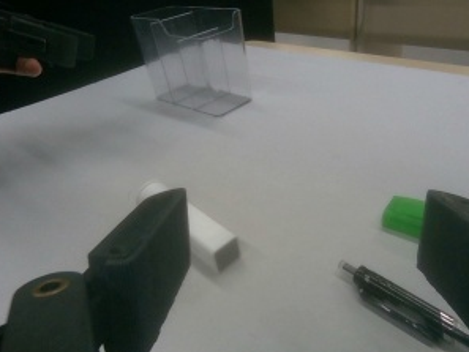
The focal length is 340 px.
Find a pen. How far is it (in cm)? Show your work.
Location: (390, 300)
Edges: (428, 339), (443, 313)
Size in the image = sqrt((443 - 428)^2 + (339 - 313)^2) = 30 px
Actual size ≈ 1.4 cm
Distance = focal length * actual size / size in the image = 340 * 1.4 / 30 = 15.9 cm
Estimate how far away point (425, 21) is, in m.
1.576
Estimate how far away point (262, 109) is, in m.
0.392
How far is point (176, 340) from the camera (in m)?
0.176
